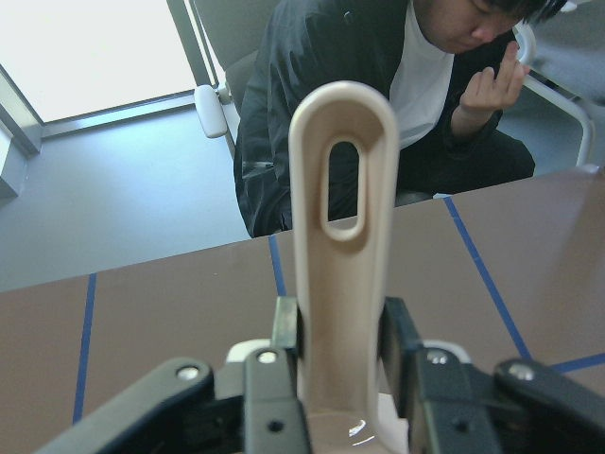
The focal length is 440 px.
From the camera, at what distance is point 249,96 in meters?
1.03

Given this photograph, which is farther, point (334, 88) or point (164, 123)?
point (164, 123)

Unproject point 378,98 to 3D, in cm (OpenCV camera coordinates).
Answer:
(1.9, -3.4, 11.7)

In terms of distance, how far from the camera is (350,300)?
0.500 ft

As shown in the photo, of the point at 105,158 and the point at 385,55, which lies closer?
the point at 385,55

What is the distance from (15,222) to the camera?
182.1cm

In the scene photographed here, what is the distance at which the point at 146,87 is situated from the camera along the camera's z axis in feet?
7.03

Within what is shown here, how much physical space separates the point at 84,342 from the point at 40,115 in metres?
2.09

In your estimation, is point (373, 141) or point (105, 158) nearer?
point (373, 141)

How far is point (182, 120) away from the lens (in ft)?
7.00

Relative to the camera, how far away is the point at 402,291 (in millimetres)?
504

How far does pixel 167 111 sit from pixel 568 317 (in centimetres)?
210.7

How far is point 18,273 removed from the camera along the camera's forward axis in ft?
5.37

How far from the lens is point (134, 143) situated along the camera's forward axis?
2.07 metres

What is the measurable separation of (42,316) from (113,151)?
167.3 centimetres

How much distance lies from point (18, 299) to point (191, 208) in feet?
3.96

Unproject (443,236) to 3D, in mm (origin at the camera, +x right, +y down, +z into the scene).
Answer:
(171, 15, 546)

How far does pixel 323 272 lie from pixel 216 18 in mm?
1097

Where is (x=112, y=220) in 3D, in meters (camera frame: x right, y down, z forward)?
(-0.781, -0.018, 1.763)

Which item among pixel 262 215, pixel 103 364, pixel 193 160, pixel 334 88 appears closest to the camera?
pixel 334 88

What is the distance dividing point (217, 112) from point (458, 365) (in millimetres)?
1062

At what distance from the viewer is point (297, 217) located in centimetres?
13.5

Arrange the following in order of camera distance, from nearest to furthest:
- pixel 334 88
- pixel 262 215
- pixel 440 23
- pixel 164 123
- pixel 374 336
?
pixel 334 88 < pixel 374 336 < pixel 440 23 < pixel 262 215 < pixel 164 123
